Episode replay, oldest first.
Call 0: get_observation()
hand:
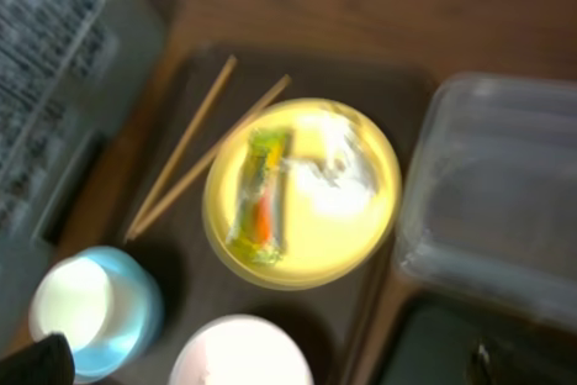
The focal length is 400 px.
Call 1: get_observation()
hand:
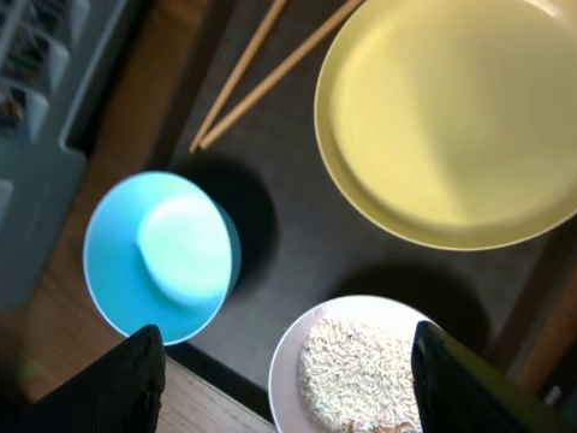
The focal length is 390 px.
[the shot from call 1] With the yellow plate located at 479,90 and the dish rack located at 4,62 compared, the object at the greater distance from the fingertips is the dish rack.
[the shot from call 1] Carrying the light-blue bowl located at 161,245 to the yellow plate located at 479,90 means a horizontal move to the right in the frame.
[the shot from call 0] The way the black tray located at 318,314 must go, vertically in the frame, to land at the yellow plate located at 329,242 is up.
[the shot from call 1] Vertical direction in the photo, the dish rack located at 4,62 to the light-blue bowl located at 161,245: down.
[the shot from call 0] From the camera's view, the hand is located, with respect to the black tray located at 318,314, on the left.
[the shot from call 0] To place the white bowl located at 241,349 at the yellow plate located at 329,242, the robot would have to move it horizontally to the right in the image.
